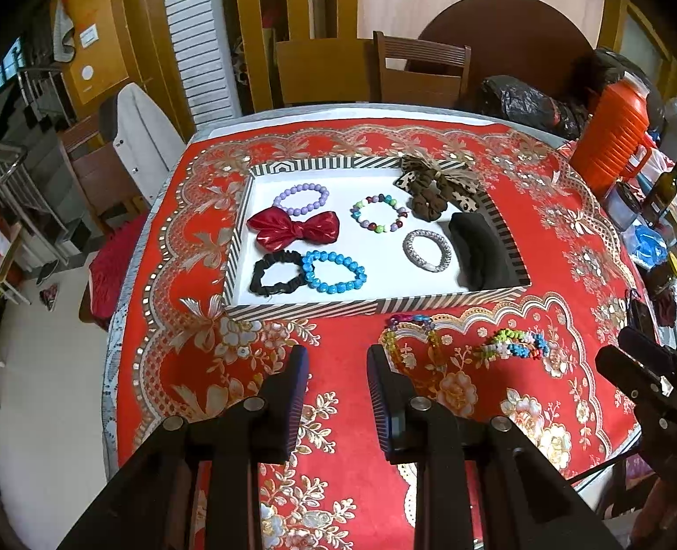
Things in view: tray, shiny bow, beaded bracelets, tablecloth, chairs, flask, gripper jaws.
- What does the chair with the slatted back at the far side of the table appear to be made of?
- The chair appears to be made of wood.
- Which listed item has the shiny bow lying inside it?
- Tray
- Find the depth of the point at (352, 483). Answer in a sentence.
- The point at (352, 483) sits about 184 mm away.
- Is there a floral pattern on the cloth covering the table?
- Yes, there is.
